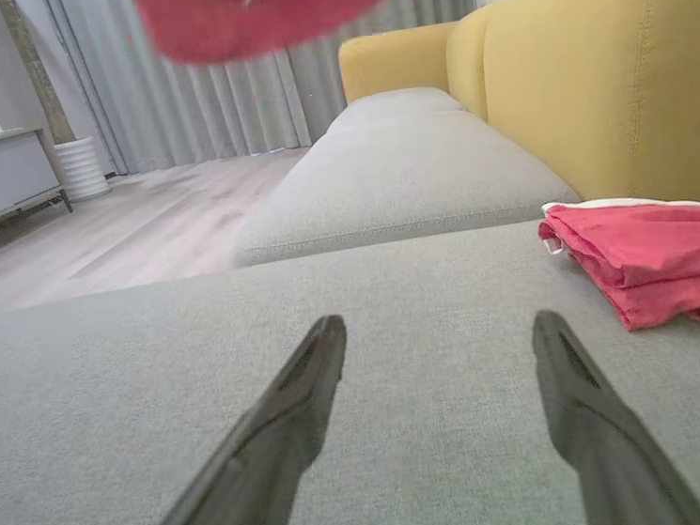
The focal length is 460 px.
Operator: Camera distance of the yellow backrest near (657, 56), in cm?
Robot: Its depth is about 51.2 centimetres.
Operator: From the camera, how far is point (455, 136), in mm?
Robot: Its depth is about 1048 millimetres.
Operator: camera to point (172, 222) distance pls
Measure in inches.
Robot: Point (172, 222) sits about 91.0 inches away.
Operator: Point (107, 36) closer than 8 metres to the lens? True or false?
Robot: True
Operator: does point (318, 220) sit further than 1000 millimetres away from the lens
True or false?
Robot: False
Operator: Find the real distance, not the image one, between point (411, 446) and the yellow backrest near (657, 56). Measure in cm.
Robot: roughly 56.1 centimetres
